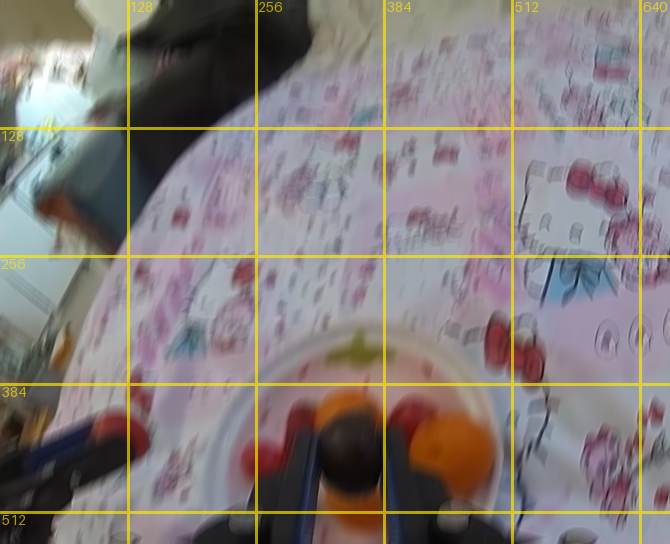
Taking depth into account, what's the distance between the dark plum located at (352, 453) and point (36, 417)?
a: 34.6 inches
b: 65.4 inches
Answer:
b
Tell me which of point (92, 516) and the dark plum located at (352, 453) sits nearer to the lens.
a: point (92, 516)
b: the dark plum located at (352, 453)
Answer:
b
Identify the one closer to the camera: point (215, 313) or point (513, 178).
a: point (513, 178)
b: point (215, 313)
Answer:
a
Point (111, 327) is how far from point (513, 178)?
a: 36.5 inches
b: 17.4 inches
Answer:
b
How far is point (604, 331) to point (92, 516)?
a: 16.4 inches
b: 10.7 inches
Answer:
a
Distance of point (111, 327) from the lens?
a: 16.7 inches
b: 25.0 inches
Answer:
a
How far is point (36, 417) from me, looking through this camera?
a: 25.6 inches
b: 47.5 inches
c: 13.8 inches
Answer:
b
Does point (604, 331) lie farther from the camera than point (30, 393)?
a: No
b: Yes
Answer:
a
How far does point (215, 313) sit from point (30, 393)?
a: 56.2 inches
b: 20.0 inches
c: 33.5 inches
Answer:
a
